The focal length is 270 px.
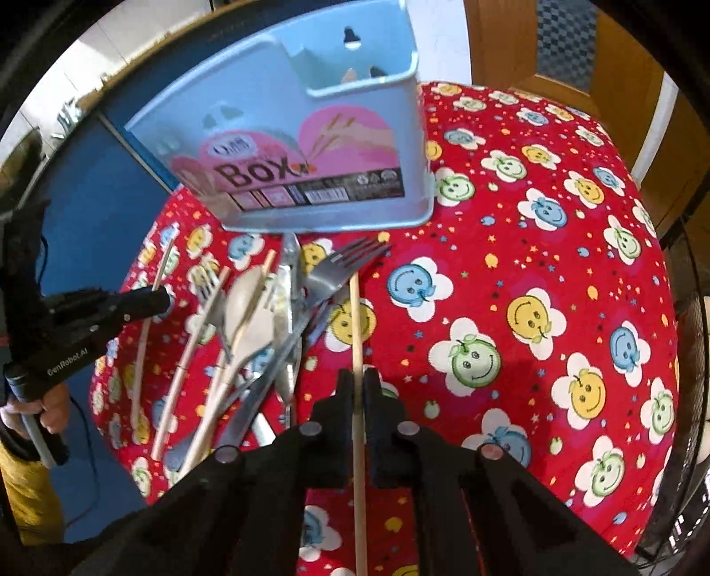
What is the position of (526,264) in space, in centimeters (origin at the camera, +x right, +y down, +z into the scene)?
(10.6, -2.7, 14.4)

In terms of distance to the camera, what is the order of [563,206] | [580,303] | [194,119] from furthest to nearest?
1. [563,206]
2. [580,303]
3. [194,119]

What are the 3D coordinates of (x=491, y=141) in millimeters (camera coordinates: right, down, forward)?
(124, -153, 193)

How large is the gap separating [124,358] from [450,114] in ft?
1.435

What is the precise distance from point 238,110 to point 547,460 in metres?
0.239

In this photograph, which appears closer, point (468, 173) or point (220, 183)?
point (220, 183)

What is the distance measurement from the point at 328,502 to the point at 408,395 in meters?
0.076

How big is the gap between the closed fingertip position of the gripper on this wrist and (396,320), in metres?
0.045

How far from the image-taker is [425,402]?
0.433ft

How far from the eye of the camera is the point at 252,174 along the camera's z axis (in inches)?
5.75

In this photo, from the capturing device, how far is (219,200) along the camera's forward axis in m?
0.180

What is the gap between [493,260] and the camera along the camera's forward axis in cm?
15.1

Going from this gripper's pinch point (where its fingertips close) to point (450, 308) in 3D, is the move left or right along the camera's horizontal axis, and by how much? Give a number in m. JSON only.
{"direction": "right", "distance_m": 0.052}

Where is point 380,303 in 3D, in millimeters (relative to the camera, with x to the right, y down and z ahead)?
(14, -3, 161)

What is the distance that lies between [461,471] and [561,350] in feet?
0.347

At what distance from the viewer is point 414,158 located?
12.8 centimetres

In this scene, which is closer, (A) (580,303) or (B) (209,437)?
(A) (580,303)

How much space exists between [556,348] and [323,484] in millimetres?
136

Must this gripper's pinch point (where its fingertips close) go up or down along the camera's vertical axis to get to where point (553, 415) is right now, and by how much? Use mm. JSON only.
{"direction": "down", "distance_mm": 21}

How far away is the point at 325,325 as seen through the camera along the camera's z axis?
16.2 centimetres

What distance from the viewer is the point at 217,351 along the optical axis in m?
0.179

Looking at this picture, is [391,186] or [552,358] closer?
[552,358]

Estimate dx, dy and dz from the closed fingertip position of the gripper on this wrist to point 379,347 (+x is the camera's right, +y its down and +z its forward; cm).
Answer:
(1.2, -1.4, 2.1)

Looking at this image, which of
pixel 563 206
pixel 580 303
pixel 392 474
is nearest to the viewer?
pixel 392 474

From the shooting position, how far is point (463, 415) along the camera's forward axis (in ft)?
0.406

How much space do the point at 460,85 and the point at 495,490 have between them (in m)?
0.408

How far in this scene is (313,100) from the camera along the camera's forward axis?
95mm
